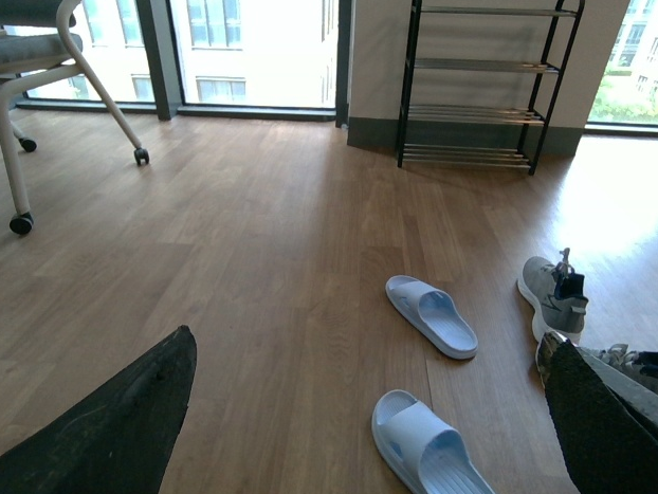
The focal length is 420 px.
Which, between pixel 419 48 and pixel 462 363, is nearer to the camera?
pixel 462 363

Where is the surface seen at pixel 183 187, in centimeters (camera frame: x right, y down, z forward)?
(-47.6, -19.4, 137.9)

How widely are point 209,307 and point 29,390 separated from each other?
0.325m

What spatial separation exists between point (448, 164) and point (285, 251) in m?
0.846

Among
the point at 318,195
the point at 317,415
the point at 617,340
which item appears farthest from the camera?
the point at 318,195

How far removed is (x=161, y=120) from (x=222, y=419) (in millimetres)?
1820

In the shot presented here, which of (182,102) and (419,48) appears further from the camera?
(182,102)

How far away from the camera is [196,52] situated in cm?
212.5

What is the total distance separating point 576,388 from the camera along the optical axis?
0.274 feet

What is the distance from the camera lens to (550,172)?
152.8 centimetres

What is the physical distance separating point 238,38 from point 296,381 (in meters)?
1.912

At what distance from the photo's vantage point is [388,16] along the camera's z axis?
1481 millimetres

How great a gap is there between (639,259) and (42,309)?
136.8 cm

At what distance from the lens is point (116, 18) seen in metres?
2.116

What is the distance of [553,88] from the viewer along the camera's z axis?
5.096ft

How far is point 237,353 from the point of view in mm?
746

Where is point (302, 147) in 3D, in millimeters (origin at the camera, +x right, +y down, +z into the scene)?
(-110, -406, 1731)

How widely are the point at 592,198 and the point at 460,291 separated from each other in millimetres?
747

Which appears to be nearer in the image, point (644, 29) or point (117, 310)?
point (117, 310)

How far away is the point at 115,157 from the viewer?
1.616 meters

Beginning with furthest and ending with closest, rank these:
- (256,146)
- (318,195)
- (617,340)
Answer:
(256,146), (318,195), (617,340)

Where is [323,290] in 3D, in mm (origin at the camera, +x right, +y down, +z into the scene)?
(-13, 94, 913)

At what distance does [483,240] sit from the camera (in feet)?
3.636
